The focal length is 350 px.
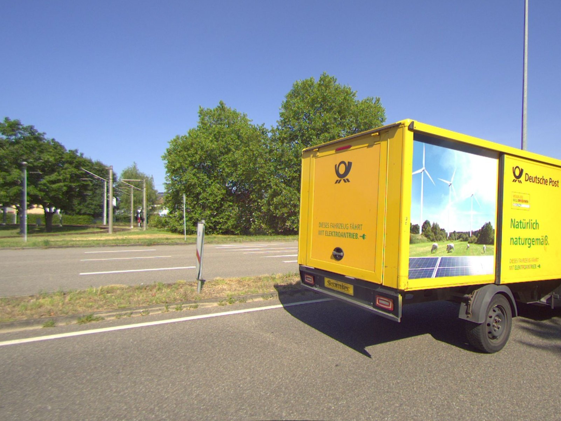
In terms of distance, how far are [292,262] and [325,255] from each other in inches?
10.9

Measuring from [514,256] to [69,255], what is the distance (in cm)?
1404

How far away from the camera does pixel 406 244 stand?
3.11 meters

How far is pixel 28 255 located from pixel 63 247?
3633 millimetres

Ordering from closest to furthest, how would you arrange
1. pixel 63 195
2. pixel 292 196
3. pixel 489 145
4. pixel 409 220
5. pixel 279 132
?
pixel 292 196 < pixel 279 132 < pixel 409 220 < pixel 489 145 < pixel 63 195

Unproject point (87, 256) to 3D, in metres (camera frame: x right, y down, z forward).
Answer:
(-7.03, 1.61, 12.85)

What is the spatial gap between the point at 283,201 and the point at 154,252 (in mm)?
13216

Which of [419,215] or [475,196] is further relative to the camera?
[475,196]

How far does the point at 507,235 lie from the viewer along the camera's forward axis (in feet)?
12.5

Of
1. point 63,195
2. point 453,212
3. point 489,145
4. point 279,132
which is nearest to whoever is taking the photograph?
point 279,132

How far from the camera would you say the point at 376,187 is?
9.51 feet

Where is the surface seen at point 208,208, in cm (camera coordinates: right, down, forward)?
(-891, -25, 4310)

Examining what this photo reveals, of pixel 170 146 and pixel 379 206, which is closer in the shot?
pixel 379 206

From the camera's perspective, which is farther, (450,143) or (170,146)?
(170,146)

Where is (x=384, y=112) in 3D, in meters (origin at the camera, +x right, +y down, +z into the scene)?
(0.86, -0.79, 2.84)

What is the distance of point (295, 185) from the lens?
2.57 metres

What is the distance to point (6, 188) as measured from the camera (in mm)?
39549

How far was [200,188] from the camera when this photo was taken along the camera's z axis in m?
48.9

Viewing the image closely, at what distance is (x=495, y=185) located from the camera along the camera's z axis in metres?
3.69

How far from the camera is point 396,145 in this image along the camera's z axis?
302 centimetres

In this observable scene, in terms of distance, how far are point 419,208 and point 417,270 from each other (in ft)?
1.84

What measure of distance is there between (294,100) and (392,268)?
1.61 metres

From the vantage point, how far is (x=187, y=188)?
43290 millimetres
